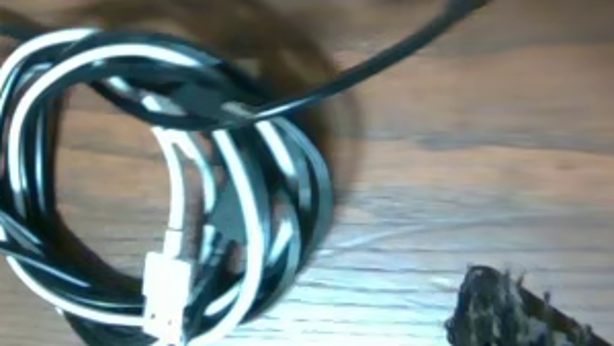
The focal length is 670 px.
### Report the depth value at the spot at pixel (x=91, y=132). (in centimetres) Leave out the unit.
22.4

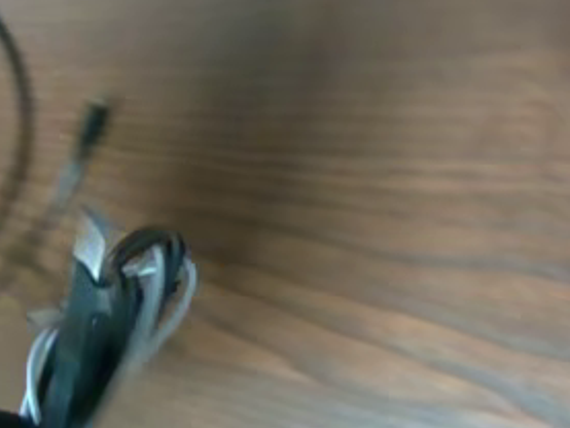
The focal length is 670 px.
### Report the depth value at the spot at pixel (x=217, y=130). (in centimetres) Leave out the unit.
30.7

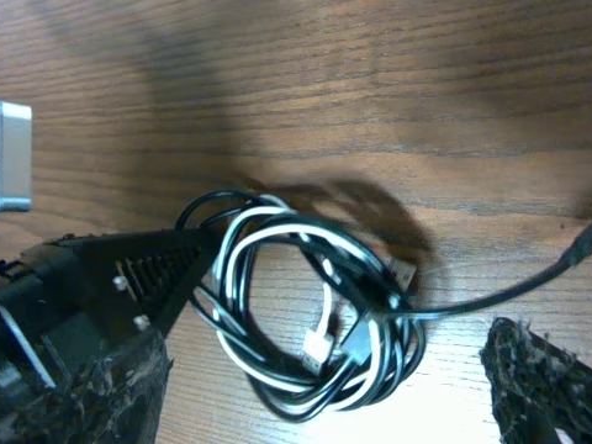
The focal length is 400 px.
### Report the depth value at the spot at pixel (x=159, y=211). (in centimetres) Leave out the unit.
26.3

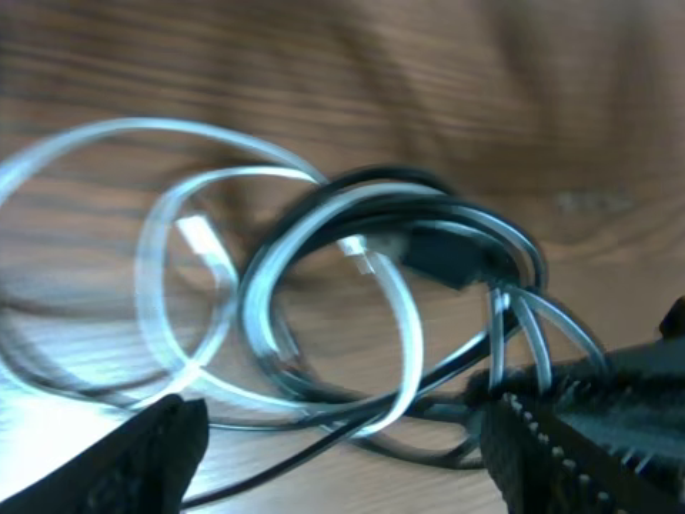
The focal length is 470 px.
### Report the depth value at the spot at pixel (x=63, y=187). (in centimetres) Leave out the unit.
17.7

